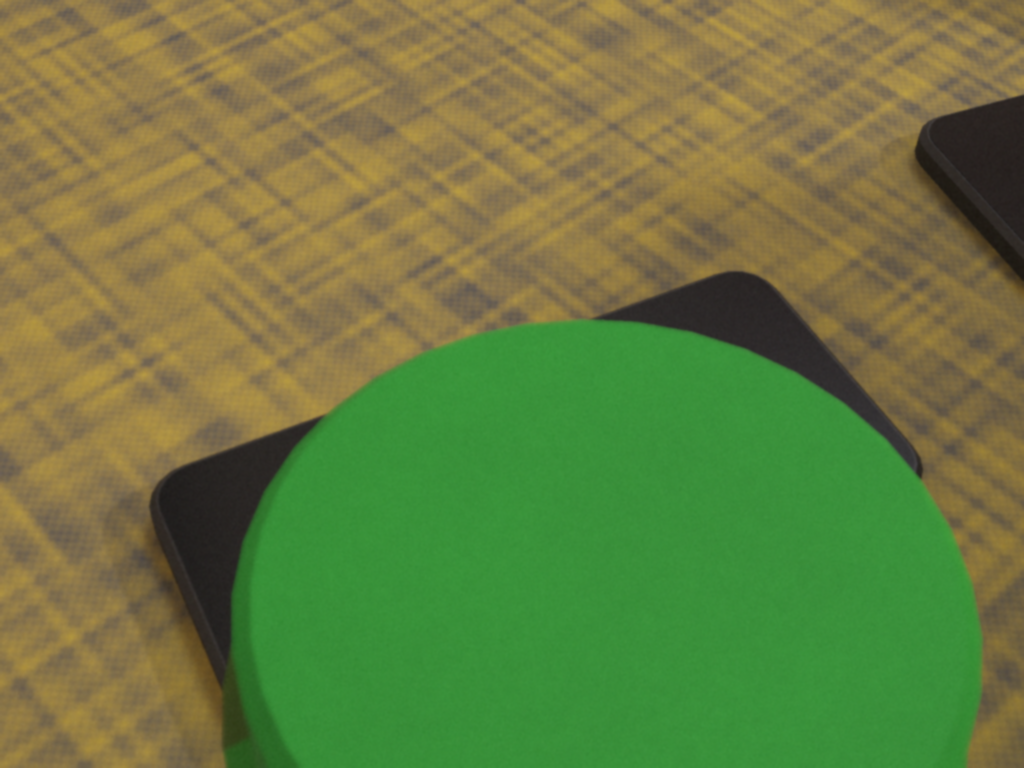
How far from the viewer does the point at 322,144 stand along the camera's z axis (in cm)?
36.1

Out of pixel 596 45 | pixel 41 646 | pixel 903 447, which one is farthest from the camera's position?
pixel 596 45

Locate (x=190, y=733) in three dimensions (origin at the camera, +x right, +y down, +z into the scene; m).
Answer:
(-0.056, 0.061, 0.255)

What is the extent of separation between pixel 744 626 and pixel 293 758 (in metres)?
0.044

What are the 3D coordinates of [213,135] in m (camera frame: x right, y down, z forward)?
(-0.074, -0.062, 0.362)

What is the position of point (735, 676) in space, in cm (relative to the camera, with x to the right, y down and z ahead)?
(2.1, 2.7, 13.7)

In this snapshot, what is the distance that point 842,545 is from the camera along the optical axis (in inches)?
5.78

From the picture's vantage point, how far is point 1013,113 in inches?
14.23

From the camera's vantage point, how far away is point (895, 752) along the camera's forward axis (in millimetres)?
132

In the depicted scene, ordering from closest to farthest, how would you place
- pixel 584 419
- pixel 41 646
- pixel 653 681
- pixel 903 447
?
pixel 653 681 → pixel 584 419 → pixel 41 646 → pixel 903 447

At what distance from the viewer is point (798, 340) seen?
0.309 meters

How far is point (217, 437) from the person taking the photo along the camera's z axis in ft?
0.981

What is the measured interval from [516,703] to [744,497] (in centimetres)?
3.4

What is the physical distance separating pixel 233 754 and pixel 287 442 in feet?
0.462

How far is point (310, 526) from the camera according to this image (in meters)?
0.147

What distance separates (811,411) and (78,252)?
222mm

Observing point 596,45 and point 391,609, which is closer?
point 391,609

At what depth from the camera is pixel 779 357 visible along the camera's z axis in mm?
306

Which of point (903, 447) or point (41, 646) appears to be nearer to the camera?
point (41, 646)

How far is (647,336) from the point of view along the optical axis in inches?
6.50

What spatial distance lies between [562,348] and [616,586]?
32mm

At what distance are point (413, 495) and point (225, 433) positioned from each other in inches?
6.22
